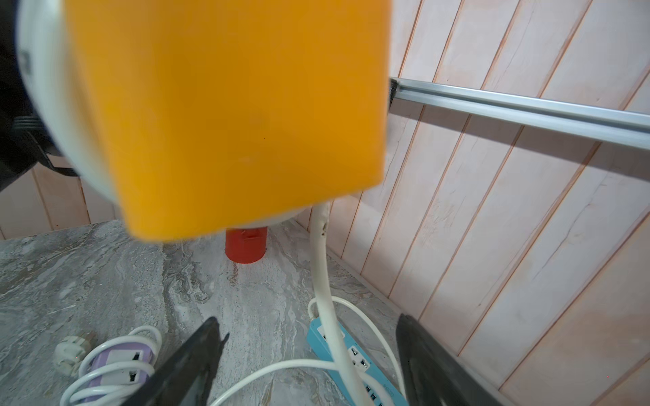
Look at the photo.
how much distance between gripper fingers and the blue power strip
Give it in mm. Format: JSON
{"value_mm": 298}

